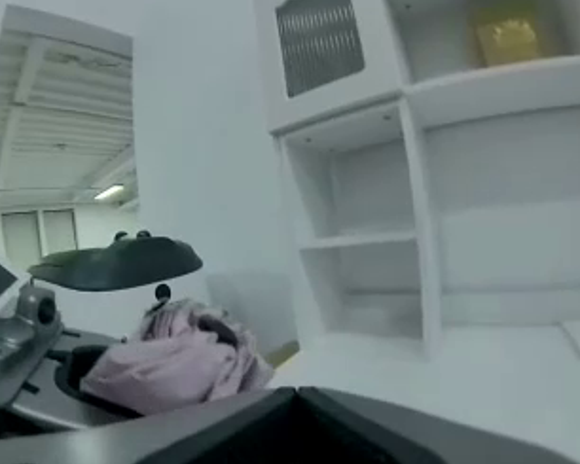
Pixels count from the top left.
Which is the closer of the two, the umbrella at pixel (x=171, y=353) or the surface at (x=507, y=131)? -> Looks like the umbrella at pixel (x=171, y=353).
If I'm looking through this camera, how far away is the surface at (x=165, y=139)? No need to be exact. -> Estimated at 130 cm.
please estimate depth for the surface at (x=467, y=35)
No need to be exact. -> It's 56 cm away.
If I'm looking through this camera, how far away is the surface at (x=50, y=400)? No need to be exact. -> Looks like 10 cm.
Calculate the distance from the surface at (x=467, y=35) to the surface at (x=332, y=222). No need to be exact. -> ~60 cm
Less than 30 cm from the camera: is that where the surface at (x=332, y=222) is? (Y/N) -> N
